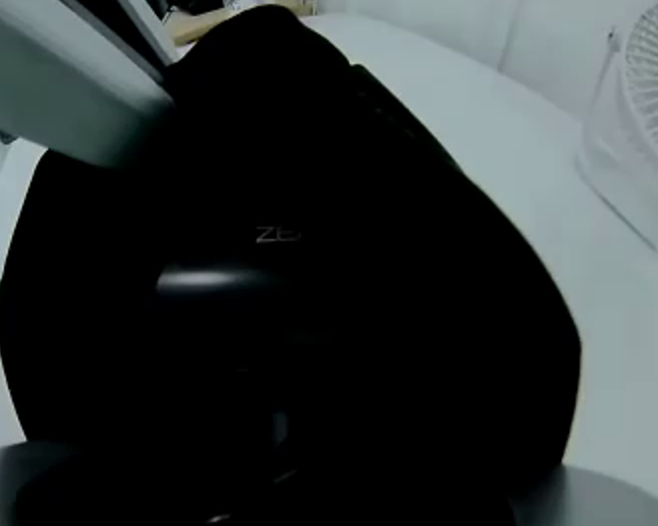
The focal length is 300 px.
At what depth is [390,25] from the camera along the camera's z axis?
0.437 m

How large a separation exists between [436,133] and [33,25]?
0.872 ft

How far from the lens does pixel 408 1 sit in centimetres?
40.2

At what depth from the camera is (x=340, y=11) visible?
0.491 m

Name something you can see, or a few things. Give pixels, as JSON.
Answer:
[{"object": "black hair dryer", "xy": [225, 344]}]

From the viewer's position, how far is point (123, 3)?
5.9 cm

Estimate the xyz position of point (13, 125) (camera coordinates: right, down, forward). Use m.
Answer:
(-0.065, -0.031, 0.040)

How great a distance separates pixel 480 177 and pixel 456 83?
0.162 metres

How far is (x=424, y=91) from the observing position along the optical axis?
28.8 cm

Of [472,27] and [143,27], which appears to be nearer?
[143,27]

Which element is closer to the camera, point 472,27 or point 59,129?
point 59,129

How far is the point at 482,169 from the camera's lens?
0.726 ft

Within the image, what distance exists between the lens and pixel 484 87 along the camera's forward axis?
0.998ft

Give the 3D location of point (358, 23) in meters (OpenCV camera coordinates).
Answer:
(0.063, -0.394, 0.434)

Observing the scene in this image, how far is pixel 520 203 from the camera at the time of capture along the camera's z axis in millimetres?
203

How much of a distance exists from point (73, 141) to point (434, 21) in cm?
53.7

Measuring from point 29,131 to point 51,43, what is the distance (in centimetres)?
2.1
